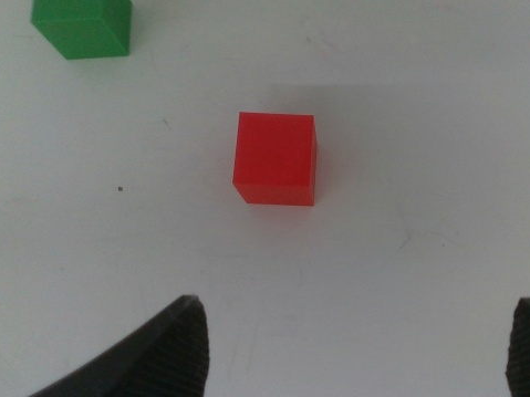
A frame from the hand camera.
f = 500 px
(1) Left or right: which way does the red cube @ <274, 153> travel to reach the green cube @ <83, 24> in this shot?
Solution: left
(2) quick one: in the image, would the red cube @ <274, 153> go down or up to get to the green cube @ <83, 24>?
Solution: up
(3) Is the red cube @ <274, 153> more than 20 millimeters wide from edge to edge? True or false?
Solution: True
